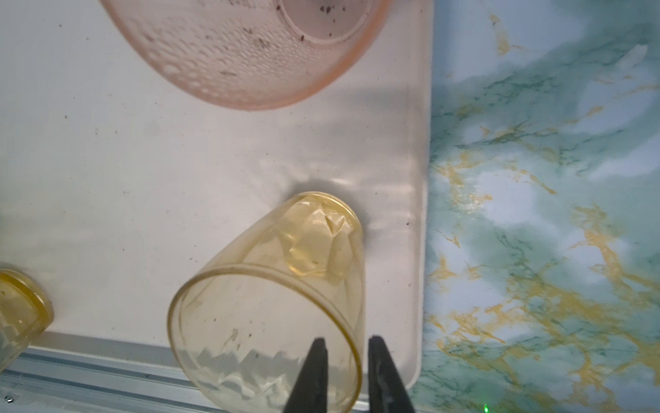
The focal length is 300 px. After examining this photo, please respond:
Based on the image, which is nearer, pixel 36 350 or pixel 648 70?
pixel 648 70

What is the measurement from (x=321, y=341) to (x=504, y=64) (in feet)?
0.418

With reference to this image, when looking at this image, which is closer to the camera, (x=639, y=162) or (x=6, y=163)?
(x=639, y=162)

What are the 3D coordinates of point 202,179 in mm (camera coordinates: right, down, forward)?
(-75, -16, 182)

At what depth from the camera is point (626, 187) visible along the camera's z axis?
0.434 ft

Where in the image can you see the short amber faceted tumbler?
(265,331)

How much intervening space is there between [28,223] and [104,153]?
100 mm

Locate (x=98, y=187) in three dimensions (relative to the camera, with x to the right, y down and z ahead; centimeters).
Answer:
(-14.9, -1.2, 20.3)

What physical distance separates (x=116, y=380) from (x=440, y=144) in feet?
1.132

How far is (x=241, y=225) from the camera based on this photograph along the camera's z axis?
0.190m

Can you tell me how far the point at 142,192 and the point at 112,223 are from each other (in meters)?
0.039

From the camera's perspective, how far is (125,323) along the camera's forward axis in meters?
0.259

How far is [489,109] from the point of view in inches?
5.18

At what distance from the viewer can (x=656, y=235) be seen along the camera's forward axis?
5.44 inches

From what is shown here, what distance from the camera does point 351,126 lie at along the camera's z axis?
14.7cm

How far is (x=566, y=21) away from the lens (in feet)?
0.366

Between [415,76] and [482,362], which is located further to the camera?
[482,362]

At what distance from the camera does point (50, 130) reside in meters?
0.192
